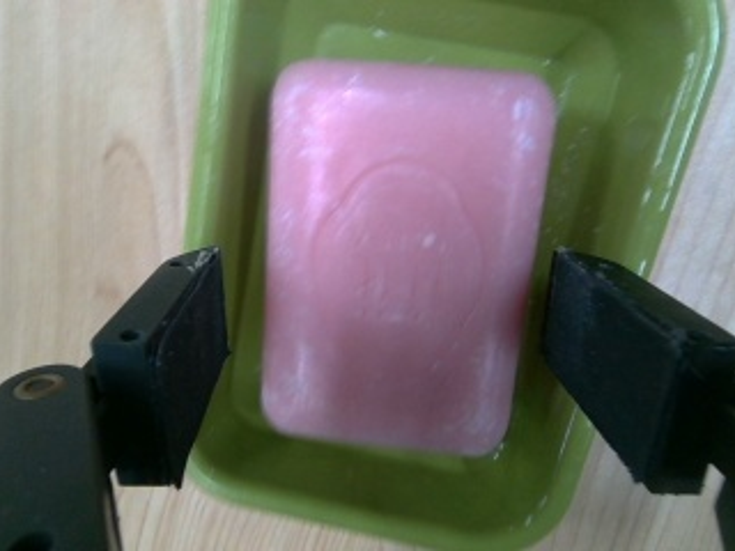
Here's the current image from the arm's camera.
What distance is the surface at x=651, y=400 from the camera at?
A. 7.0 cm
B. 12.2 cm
A
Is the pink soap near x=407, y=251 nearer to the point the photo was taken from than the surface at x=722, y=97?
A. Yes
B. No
A
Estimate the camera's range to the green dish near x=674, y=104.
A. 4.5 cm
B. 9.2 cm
B
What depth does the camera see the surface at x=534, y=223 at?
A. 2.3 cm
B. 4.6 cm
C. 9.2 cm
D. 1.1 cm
C
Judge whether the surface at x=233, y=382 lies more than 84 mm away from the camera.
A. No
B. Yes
B
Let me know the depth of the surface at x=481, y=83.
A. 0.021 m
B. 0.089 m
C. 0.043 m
B
